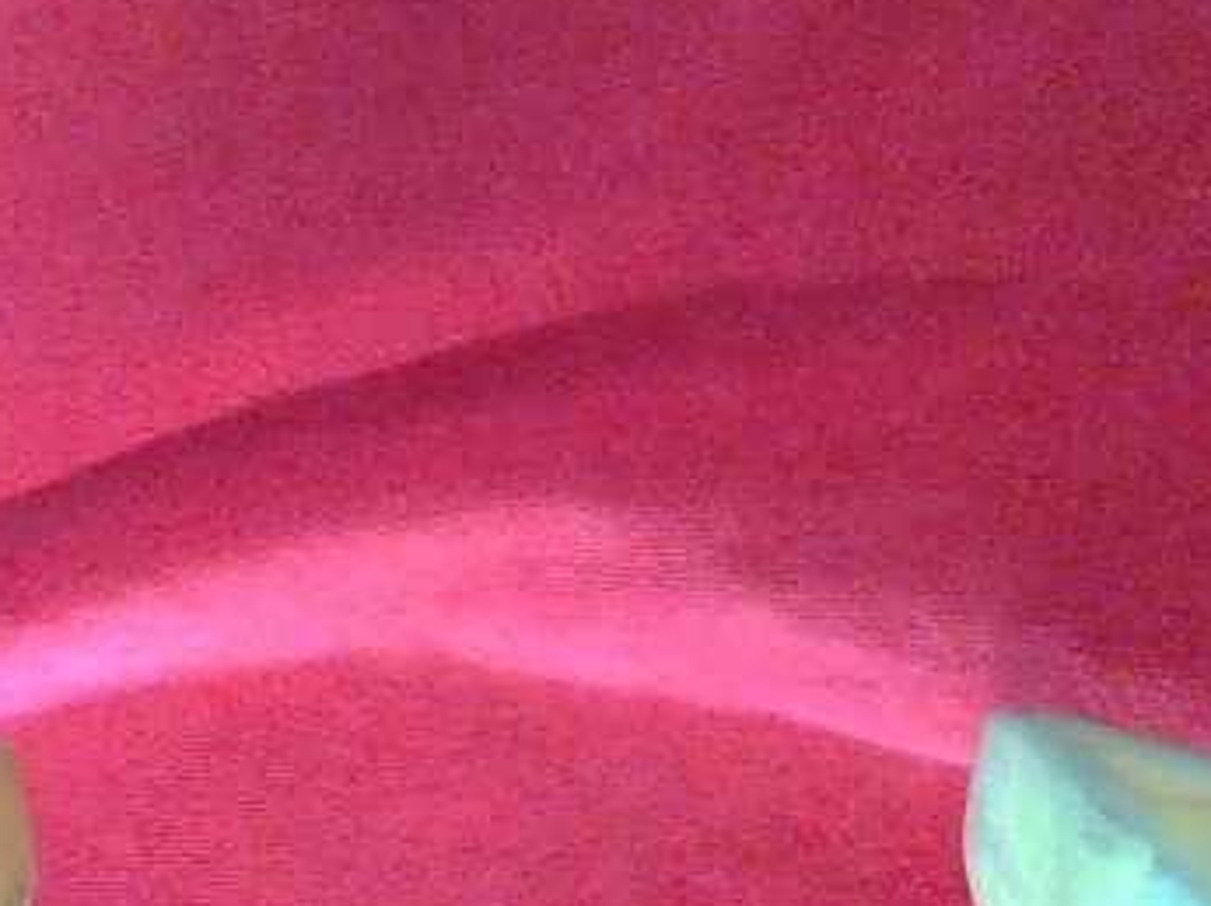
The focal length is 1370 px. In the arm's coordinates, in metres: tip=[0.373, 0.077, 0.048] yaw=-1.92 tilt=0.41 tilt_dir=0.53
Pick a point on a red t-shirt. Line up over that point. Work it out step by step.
Red t-shirt: pixel (652, 124)
Spot straight below the gripper: (593, 626)
Offset right in the image ≈ 0.004 m
Offset up in the image ≈ 0.043 m
Image right, in the arm's axes = (cos(yaw), sin(yaw)) = (cos(-1.92), sin(-1.92)) = (-0.342, -0.940)
Image up, in the arm's axes = (-sin(yaw), cos(yaw)) = (0.940, -0.342)
Move = offset right × image right + offset up × image up = 0.004 × (-0.342, -0.940) + 0.043 × (0.940, -0.342) = (0.039, -0.018) m
New position = tip + move = (0.373, 0.077) + (0.039, -0.018) = (0.412, 0.059) m
Distance to move = √(0.039² + (-0.018)²) = 0.043 m
Lined up already (within 0.02 m)? 0.043 ≥ 0.02, so no
